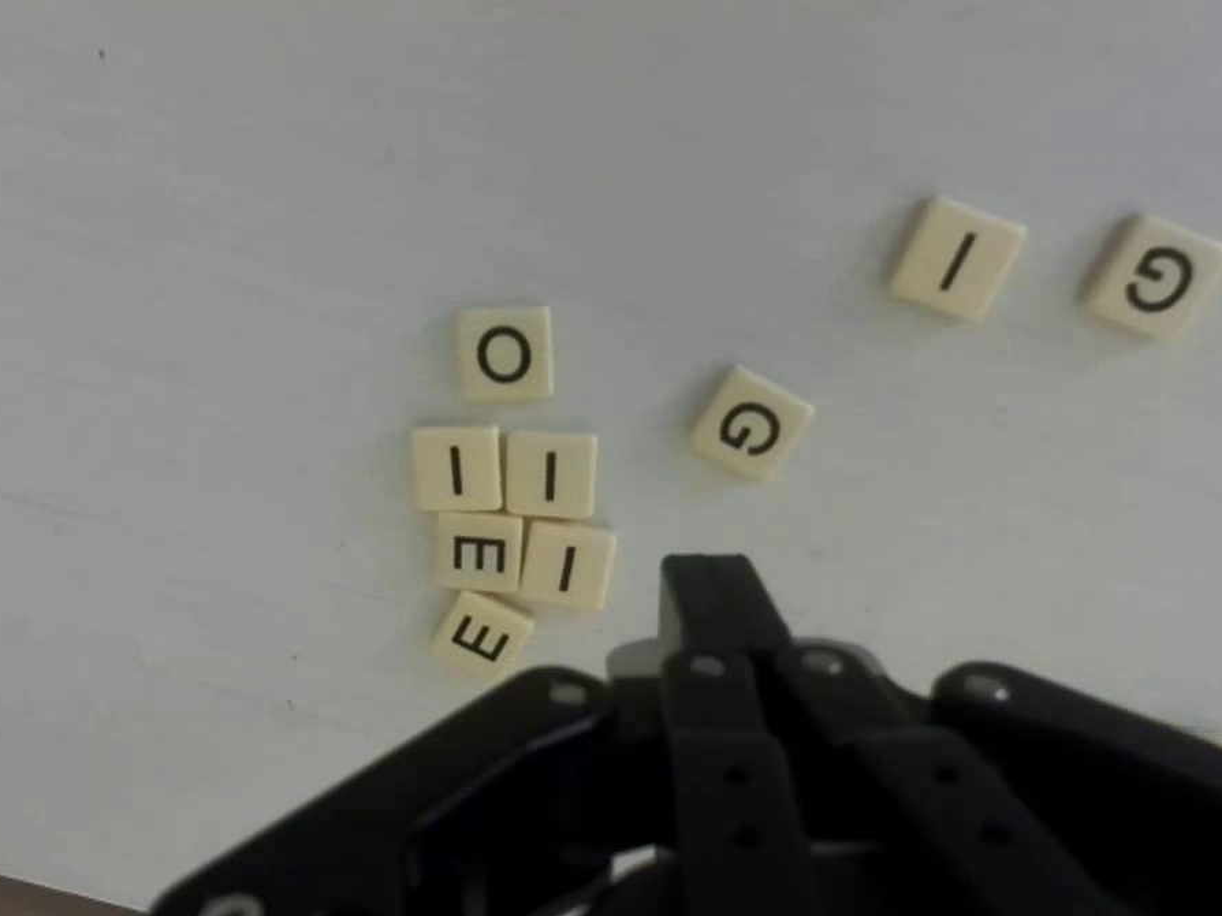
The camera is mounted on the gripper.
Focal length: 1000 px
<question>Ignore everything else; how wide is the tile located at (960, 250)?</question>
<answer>My estimate is 1.9 cm.</answer>
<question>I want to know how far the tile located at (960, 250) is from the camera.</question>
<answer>I'd estimate 18.6 cm.</answer>
